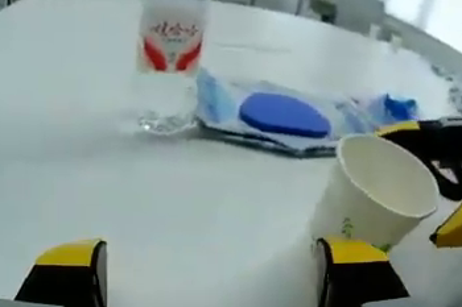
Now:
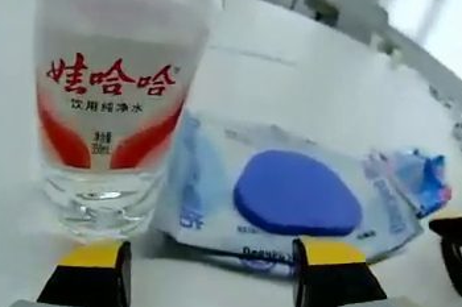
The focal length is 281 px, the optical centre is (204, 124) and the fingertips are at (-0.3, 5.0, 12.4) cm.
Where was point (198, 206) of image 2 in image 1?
[217, 116]
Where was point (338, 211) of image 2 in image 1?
[313, 124]
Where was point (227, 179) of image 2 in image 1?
[234, 104]
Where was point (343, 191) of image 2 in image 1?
[317, 115]
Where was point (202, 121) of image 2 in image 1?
[217, 78]
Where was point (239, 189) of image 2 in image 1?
[242, 108]
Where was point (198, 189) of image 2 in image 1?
[216, 107]
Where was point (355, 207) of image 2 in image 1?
[326, 123]
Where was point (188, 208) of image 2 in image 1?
[211, 116]
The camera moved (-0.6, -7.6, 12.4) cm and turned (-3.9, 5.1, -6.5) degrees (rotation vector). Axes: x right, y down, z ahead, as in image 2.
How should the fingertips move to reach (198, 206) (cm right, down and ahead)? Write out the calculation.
Match in image 1: (217, 116)
Lens distortion: small
With the camera's turn undone = (217, 116) rotated by (3.9, -5.1, 6.5) degrees = (194, 97)
Disparity in y = 97 - 206 = -109 px
Pixels from centre = 97 - 124 = -27 px
Depth = (focal length * move down - pixels from centre * move ahead) / disparity = (281 * (-7.6) - (-27) * 12.4) / (-109) = (-2135.6 - (-334.8)) / (-109) = -1800.8 / (-109) = 16.5 cm
Right of the camera = (x - centre x) * depth / focal length = (198 - 204) * 16.5 / 281 = -0.4 cm
Down from the camera = (y - centre y) * depth / focal length = (206 - 124) * 16.5 / 281 = 4.8 cm
From the fingertips = (right, down, depth) - fingertips = (-0.4, 4.8, 16.5) - (-0.3, 5.0, 12.4) = (-0.1, -0.2, 4.1) cm
Between the fingers? no
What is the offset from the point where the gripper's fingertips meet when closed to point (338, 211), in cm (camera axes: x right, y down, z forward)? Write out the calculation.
Match in image 1: (313, 124)
Lens distortion: too large to triangulate
Depth by eye ≈ 18.8 cm
Right of the camera ≈ 10.1 cm
Down from the camera ≈ 6.6 cm
From the fingertips = (right, down, depth) - fingertips = (10.1, 6.6, 18.8) - (-0.3, 5.0, 12.4) = (10.4, 1.6, 6.4) cm
Between the fingers? no
